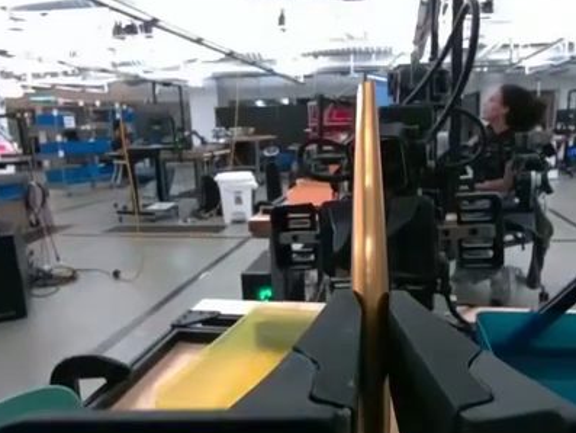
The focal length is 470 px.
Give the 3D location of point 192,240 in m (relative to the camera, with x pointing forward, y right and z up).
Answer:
(4.901, -0.961, -0.249)

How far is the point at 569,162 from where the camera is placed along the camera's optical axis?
186.05 inches

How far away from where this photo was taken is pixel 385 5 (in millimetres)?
4905

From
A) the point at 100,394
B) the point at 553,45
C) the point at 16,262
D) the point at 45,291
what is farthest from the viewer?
the point at 553,45

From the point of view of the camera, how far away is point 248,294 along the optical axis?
219.9 cm

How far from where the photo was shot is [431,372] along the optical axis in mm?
66

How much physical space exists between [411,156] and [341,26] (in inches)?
200.37

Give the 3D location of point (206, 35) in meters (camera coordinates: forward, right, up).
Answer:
(5.227, -0.861, 1.944)

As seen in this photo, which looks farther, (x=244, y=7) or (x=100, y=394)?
(x=244, y=7)

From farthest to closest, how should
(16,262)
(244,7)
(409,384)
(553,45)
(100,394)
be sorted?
(244,7) → (553,45) → (16,262) → (100,394) → (409,384)

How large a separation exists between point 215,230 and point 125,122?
1.62m

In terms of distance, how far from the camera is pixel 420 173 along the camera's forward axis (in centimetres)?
37.3

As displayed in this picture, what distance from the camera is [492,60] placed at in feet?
15.26

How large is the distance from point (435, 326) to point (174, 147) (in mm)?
5566

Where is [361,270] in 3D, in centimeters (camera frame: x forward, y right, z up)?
(10.3, 1.7, -1.2)

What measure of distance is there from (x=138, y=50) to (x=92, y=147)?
123.7cm

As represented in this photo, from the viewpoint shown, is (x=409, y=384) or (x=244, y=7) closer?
(x=409, y=384)

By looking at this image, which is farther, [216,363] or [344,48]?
[344,48]

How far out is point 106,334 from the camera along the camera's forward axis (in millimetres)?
2778

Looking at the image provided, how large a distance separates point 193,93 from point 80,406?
5.39 metres

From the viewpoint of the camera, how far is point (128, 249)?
184.39 inches

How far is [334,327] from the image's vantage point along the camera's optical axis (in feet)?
0.27

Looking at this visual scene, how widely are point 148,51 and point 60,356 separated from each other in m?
3.77
